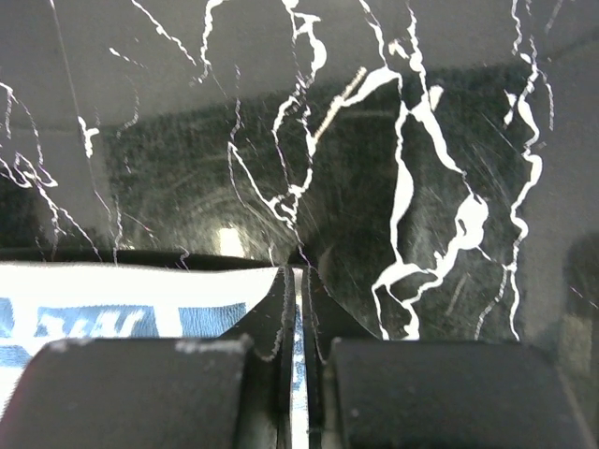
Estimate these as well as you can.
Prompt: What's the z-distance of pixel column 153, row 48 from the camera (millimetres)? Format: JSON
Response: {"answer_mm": 142}

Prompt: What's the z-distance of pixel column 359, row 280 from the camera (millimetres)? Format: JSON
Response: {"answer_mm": 152}

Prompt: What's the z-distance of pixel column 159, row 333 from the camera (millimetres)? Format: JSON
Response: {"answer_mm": 163}

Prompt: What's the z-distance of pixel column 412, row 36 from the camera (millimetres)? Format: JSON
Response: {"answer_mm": 129}

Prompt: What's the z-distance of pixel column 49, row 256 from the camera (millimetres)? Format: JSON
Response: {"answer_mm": 169}

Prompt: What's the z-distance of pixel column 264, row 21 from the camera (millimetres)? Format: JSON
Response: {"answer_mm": 134}

